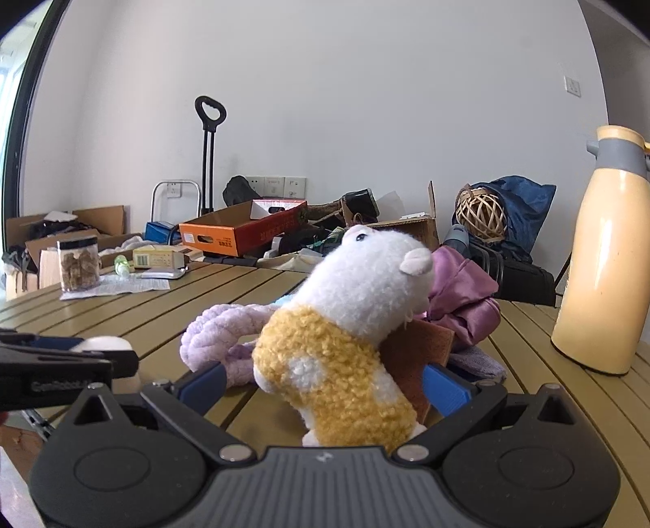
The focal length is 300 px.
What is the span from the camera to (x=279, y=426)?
183 mm

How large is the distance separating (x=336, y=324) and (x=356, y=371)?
0.03 meters

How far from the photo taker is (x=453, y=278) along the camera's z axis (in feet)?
0.63

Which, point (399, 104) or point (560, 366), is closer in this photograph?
point (560, 366)

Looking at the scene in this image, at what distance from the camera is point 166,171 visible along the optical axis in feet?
3.95

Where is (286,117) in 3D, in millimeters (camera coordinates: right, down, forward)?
(-164, -703, 1063)

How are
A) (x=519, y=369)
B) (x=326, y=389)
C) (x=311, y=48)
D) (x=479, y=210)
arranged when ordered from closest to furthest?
(x=326, y=389)
(x=519, y=369)
(x=479, y=210)
(x=311, y=48)

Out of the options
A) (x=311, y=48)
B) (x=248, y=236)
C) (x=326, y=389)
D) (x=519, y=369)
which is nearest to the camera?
(x=326, y=389)

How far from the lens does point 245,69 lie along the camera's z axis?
1.02 metres

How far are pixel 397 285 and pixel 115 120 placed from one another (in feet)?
6.11

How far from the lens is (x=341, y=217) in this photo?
0.98 m

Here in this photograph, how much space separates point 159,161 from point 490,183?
56.58 inches

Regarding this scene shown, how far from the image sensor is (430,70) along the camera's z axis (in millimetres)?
905

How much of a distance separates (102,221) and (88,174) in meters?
0.36

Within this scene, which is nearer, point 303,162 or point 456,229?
point 456,229

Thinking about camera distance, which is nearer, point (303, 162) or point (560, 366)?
point (560, 366)

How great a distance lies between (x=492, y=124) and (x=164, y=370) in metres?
1.27

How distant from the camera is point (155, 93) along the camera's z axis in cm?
110.7

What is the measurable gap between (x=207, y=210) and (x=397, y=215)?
2.123 ft

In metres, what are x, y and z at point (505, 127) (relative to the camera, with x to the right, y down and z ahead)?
(0.700, -0.646, 0.902)

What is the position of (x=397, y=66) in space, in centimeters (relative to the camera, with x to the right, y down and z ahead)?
(27.7, -89.5, 92.5)

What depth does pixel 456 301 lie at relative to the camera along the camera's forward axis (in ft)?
0.61

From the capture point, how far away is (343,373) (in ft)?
0.47
